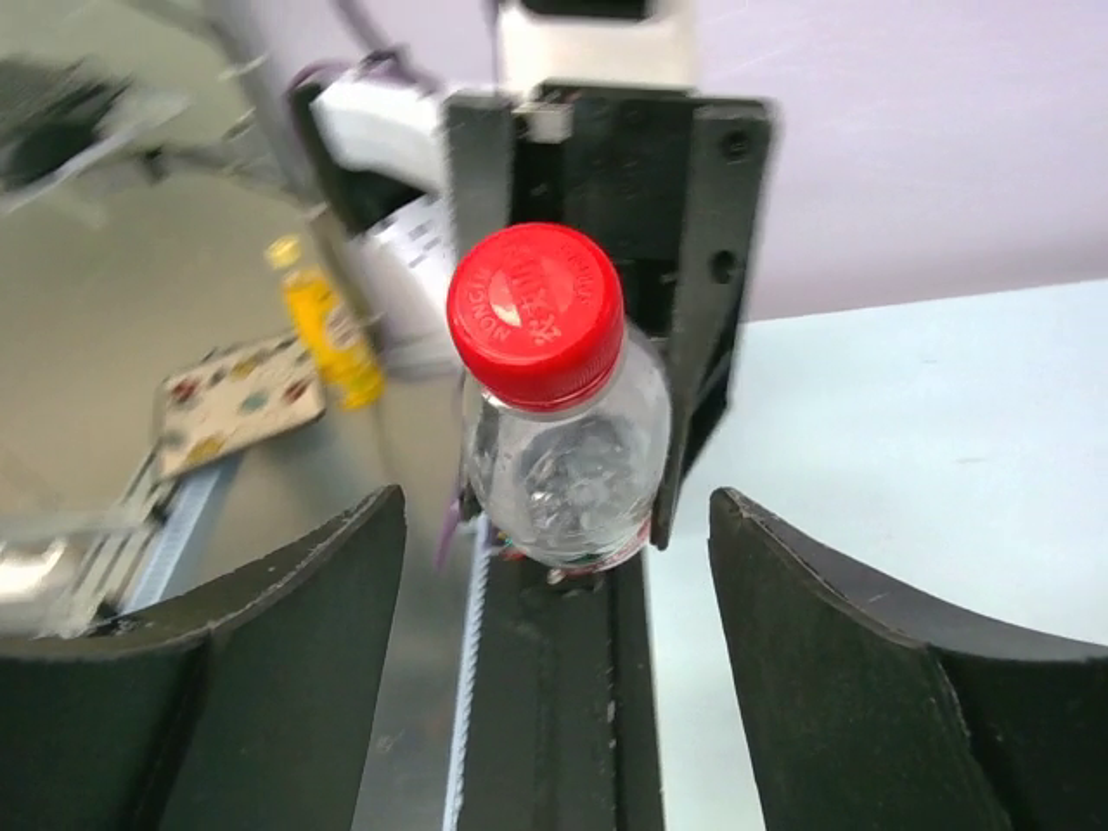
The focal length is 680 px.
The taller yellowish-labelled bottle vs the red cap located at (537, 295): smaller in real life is the red cap.
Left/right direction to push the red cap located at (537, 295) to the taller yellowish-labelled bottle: left.
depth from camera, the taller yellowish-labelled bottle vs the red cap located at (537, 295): farther
